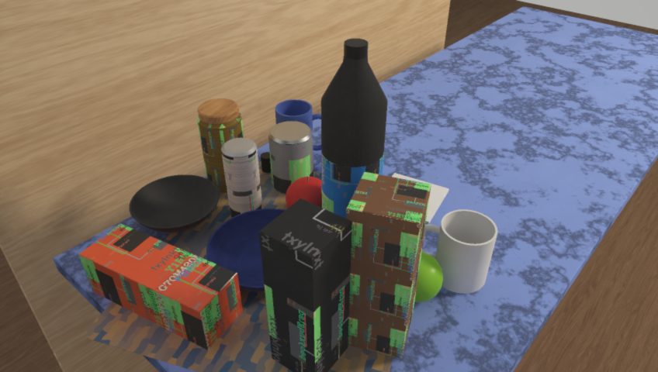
Taking the box located at column 307, row 286 as the closer one, how much farther is the mug located at column 462, row 256? 0.173 meters.
Which has the lower depth value, the bottle located at column 351, row 127 or the spot at column 111, row 87? The bottle located at column 351, row 127.
What's the distance from my viewpoint to the can located at column 241, row 175? 0.783 meters.
Not the pixel distance, the real one: how far is the box located at column 307, row 286 from the mug located at column 462, row 256? 0.262 meters.
Estimate the distance that separates the can located at column 241, row 175 and the bottle located at column 351, row 127. 0.209 meters.
please estimate depth for the spot at column 325, row 139 0.697 meters.
